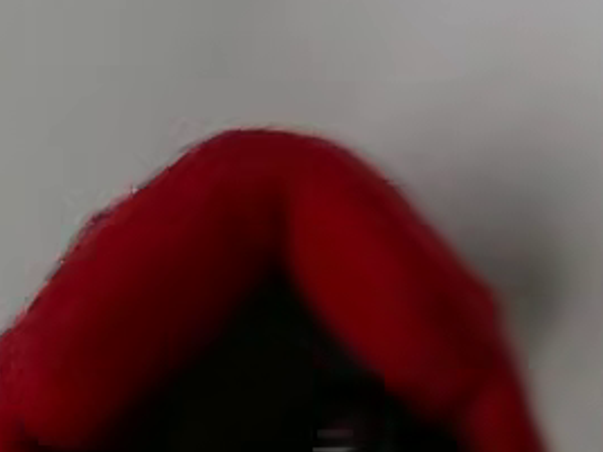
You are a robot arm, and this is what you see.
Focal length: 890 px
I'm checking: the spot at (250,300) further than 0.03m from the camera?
yes

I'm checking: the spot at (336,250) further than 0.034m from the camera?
yes

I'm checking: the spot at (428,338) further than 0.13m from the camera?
no

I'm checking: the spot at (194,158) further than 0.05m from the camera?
yes

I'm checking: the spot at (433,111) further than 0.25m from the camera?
no

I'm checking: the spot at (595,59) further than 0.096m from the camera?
yes

